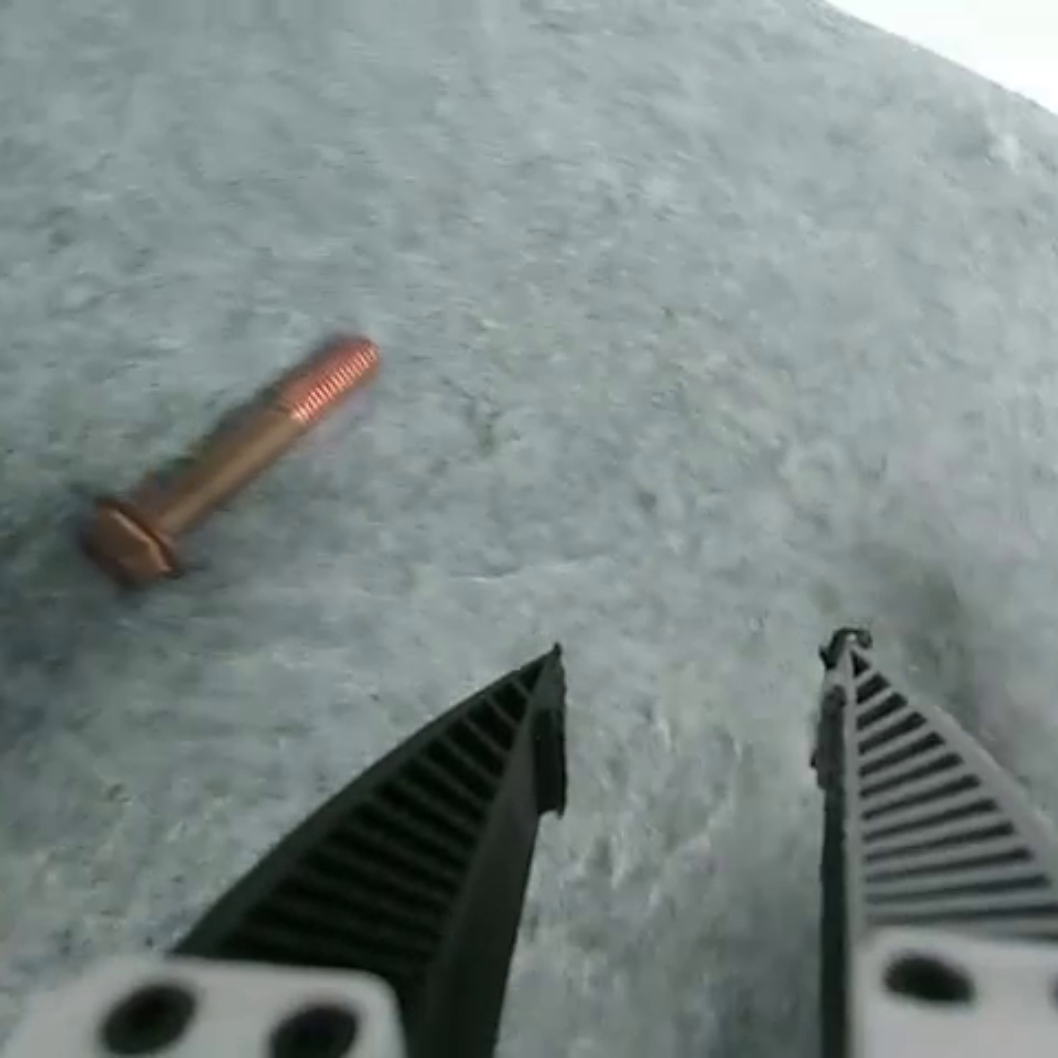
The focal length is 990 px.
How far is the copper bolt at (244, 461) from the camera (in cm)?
21.1
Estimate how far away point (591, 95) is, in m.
0.291
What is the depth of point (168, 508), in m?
0.192
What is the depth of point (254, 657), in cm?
19.8
